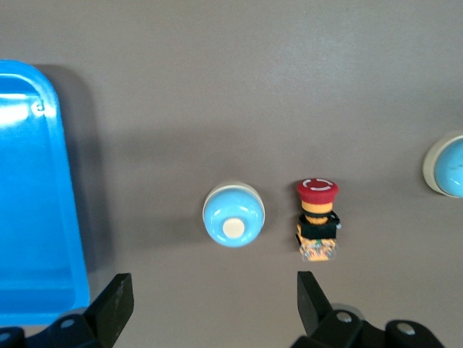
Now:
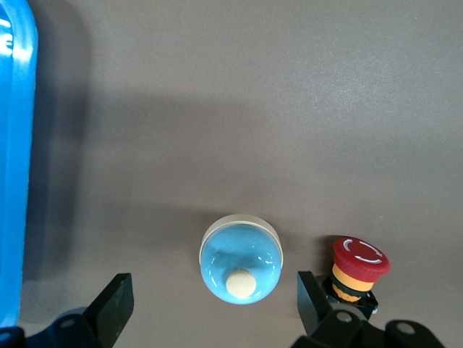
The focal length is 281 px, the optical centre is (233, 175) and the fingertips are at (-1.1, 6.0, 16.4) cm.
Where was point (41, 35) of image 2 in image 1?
[56, 96]
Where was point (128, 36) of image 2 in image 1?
[115, 81]
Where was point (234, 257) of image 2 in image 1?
[225, 211]
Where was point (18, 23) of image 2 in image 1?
[44, 93]
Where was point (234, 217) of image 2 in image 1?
[222, 186]
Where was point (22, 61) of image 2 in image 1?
[52, 116]
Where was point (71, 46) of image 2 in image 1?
[78, 98]
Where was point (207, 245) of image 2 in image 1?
[206, 208]
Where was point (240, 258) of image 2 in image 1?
[230, 211]
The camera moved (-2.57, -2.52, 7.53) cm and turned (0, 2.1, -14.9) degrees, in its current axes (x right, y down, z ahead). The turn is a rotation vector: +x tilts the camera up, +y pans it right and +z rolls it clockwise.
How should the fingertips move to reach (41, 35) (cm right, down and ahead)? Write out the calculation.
Same point in image 1: (56, 96)
Lens distortion: small
Without the rotation = (56, 96) rotated by (0, -2.1, 14.9) degrees = (69, 49)
Shift in x = 69 - 41 = 28 px
Pixels from centre = 69 - 233 = -164 px
Depth = (focal length * move right - pixels from centre * move ahead) / shift = (281 * (-2.57) - (-164) * 7.53) / 28 = (-722.17 - (-1234.92)) / 28 = 512.75 / 28 = 18.3 cm
Right of the camera: about -12.6 cm
Down from the camera: about -9.2 cm
From the fingertips = (right, down, depth) - fingertips = (-12.6, -9.2, 18.3) - (-1.1, 6.0, 16.4) = (-11.5, -15.2, 1.9) cm
Would the fingertips close on that exact spot? no
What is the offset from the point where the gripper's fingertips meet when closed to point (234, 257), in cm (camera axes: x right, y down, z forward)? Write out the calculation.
Same point in image 1: (225, 211)
Lens distortion: small
Without the rotation = (225, 211) rotated by (0, -2.1, 14.9) degrees = (206, 206)
Shift in y = 206 - 257 = -51 px
Pixels from centre = 206 - 175 = 31 px
Depth = (focal length * move down - pixels from centre * move ahead) / shift = (281 * (-2.52) - 31 * 7.53) / (-51) = (-708.12 - 233.43) / (-51) = -941.55 / (-51) = 18.5 cm
Right of the camera = (x - centre x) * depth / focal length = (234 - 233) * 18.5 / 281 = 0.1 cm
Down from the camera = (y - centre y) * depth / focal length = (257 - 175) * 18.5 / 281 = 5.4 cm
From the fingertips = (right, down, depth) - fingertips = (0.1, 5.4, 18.5) - (-1.1, 6.0, 16.4) = (1.2, -0.6, 2.1) cm
Would the fingertips close on that exact spot? no
